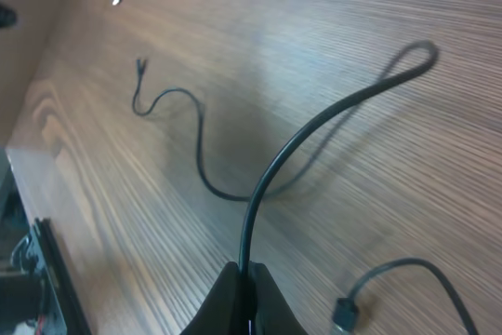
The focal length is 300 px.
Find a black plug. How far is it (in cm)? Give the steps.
Location: (346, 314)
Edge pixels: (333, 311), (358, 318)
Size in pixels = √((358 − 333)² + (318 − 311)²) = 26 px
Actual size ≈ 1.6 cm
Distance = focal length × actual size / size in pixels = 300 × 1.6 / 26 = 18.5 cm
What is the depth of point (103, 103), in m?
0.479
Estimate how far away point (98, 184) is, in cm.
44.1
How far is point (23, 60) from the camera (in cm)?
72.8
